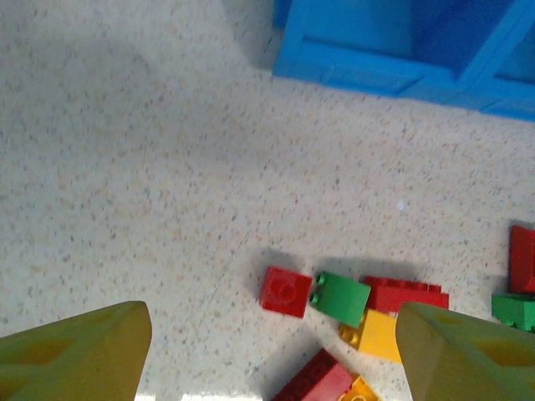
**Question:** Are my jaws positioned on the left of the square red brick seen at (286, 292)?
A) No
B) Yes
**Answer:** B

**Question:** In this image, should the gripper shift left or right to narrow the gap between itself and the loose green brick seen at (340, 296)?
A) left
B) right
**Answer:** B

